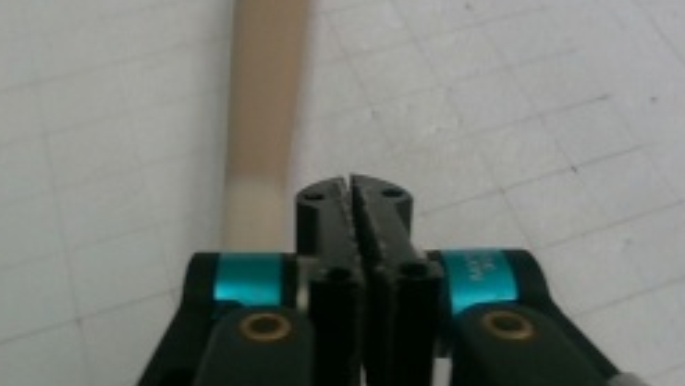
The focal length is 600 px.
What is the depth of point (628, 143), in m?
0.17
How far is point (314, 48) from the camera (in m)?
0.19
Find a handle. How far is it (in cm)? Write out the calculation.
Location: (270, 9)
Edge pixels: (231, 69), (300, 76)
Size in pixels = √((300 − 231)² + (76 − 69)²) = 69 px
True size ≈ 2.0 cm
Depth = focal length × true size / size in pixels = 600 × 2.0 / 69 = 17.4 cm
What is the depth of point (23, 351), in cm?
14.3
